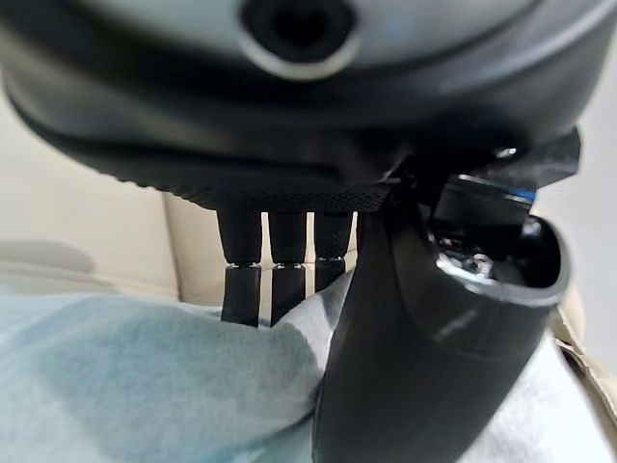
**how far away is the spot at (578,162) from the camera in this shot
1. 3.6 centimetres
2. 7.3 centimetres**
2.

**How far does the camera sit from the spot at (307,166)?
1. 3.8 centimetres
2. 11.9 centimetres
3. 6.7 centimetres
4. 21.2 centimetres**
3.

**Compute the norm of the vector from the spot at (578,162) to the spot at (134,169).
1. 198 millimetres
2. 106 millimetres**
2.

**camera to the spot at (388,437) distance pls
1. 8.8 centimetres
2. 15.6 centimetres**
1.

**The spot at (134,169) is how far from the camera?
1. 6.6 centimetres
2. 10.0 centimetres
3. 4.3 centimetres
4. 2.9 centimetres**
1.

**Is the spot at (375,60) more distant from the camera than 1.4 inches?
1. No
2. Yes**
2.

